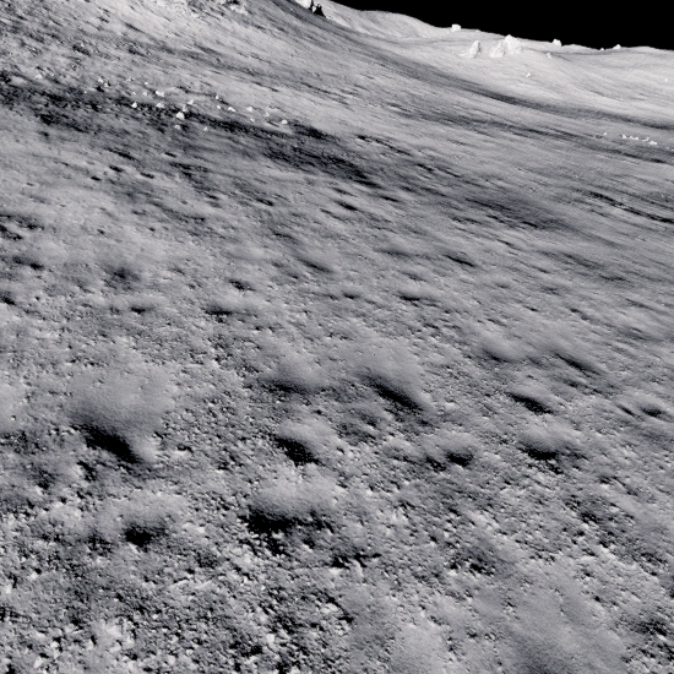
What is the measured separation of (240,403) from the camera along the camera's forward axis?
5.61 meters

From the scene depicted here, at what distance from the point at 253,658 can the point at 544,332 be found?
7.93 meters

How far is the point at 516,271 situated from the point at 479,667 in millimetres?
9285

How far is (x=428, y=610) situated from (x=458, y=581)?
1.66 ft

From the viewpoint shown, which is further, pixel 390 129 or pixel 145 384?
pixel 390 129

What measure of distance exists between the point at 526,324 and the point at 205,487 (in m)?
7.36

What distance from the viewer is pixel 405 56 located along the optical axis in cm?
6310

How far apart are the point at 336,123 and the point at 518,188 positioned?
10.4 m

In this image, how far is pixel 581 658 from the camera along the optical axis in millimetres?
3887

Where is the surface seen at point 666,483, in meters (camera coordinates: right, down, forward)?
(4.81, 2.16, 5.89)

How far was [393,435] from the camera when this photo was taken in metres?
5.66

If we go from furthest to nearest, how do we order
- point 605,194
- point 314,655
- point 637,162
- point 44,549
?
1. point 637,162
2. point 605,194
3. point 44,549
4. point 314,655

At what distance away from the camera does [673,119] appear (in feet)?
194

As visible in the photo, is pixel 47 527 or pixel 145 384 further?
pixel 145 384

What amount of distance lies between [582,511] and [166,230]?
9630 millimetres

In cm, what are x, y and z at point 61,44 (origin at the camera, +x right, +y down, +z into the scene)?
(-1700, -1796, 2413)

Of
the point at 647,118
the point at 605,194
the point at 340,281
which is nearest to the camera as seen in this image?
the point at 340,281

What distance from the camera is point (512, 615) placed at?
4074 mm

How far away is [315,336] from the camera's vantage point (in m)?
7.14

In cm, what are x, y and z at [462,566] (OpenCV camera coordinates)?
(140, 259, 437)

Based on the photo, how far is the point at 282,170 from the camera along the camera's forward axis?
46.3 feet

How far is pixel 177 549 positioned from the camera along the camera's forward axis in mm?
3944

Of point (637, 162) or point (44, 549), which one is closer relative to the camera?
point (44, 549)
